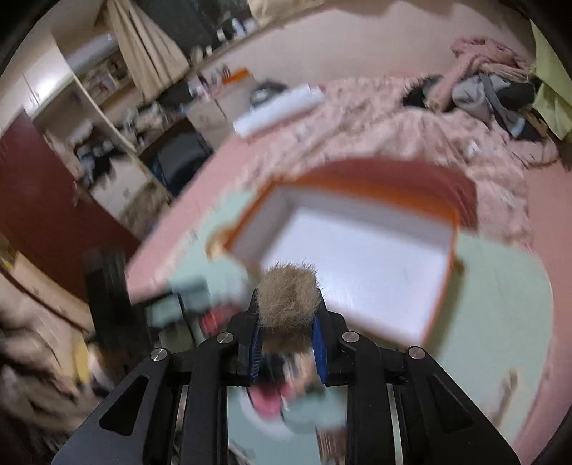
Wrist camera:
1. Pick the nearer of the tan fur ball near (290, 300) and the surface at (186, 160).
tan fur ball near (290, 300)
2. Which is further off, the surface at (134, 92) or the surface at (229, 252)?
surface at (134, 92)
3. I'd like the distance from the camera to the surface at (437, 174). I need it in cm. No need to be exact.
27
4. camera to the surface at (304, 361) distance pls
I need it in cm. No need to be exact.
17
